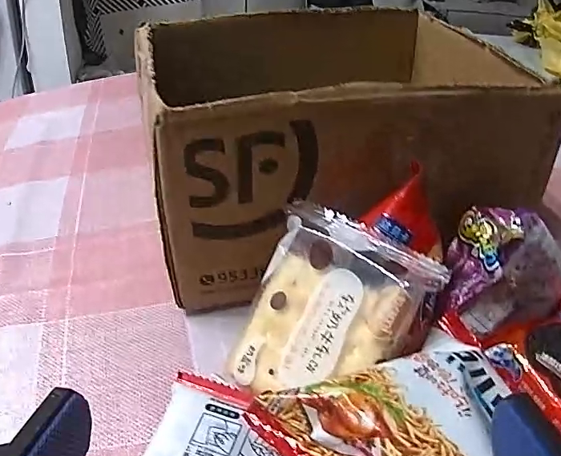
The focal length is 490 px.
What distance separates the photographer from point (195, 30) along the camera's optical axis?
1.094 ft

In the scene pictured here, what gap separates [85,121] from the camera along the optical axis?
19.34 inches

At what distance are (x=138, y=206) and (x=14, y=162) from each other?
172 mm

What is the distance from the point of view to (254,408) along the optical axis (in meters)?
0.157

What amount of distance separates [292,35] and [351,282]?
0.760 ft

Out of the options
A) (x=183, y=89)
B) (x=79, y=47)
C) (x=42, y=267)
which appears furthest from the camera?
(x=79, y=47)

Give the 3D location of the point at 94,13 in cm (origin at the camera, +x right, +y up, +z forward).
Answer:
(-88.7, 102.5, 209.5)

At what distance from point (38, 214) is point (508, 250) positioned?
0.323 metres

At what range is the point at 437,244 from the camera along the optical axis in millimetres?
204

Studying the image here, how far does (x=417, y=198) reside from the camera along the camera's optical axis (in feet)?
0.678

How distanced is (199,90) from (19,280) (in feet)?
0.610

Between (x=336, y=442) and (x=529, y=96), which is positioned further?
(x=529, y=96)

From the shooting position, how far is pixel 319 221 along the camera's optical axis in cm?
21.0

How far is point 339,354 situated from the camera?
18.6 cm

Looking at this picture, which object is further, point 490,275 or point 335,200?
point 335,200

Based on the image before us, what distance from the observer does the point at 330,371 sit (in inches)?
7.28

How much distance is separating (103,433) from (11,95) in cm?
172.9

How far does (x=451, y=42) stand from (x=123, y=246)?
0.265 m

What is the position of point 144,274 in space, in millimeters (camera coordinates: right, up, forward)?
(-82, -28, 293)

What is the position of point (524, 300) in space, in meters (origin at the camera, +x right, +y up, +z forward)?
(0.109, -0.032, 0.203)

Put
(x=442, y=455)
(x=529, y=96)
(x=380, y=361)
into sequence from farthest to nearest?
(x=529, y=96) → (x=380, y=361) → (x=442, y=455)

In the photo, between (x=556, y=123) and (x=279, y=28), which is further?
(x=279, y=28)

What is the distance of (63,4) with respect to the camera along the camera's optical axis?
5.256 ft
